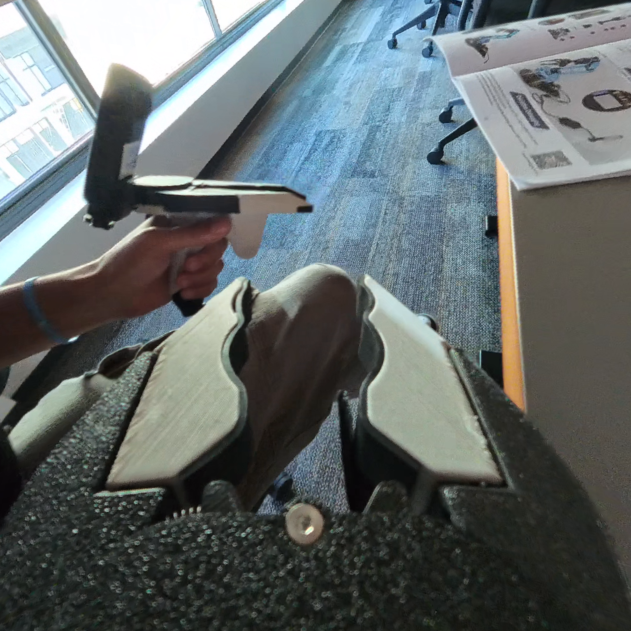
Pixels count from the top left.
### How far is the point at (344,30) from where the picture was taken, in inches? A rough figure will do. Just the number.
119

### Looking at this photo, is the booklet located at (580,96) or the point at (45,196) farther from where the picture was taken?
point at (45,196)

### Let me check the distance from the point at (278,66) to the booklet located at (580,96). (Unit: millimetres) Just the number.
2760

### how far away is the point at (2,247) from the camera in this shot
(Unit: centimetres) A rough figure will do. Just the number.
114

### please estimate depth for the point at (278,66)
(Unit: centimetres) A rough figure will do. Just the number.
243

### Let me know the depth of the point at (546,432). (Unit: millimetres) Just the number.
139

